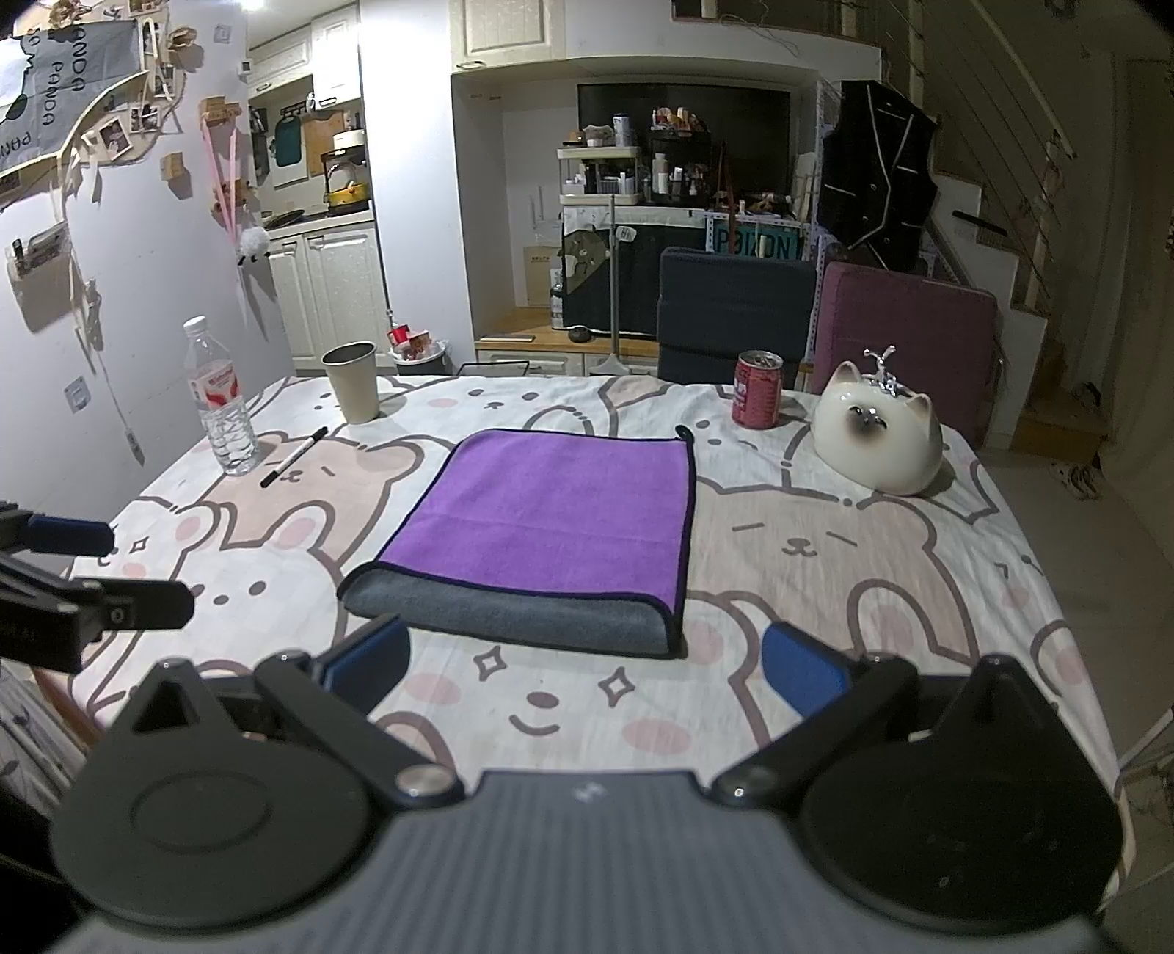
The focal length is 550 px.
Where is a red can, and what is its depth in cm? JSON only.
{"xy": [760, 369], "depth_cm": 64.8}
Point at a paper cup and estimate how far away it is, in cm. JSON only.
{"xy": [348, 365], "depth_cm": 68.2}
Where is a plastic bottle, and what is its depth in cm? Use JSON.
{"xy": [213, 382], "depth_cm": 56.4}
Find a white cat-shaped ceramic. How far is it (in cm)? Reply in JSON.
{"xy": [874, 432], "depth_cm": 55.1}
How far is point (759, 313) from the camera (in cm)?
122.5
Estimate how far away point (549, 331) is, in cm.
243.6
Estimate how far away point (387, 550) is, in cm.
51.7
